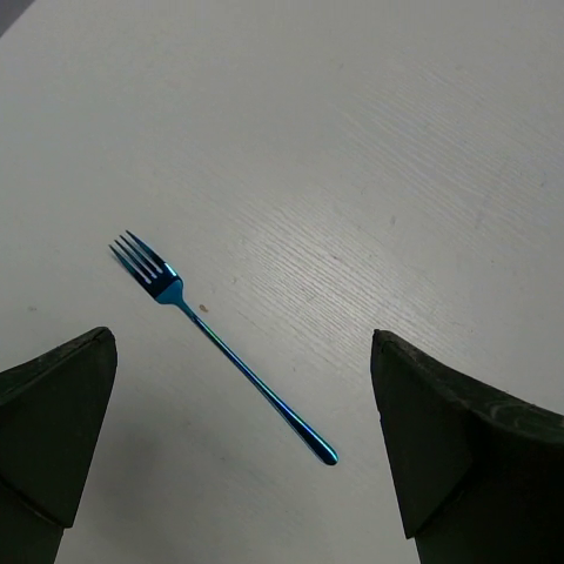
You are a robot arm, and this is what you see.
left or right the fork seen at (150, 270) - left
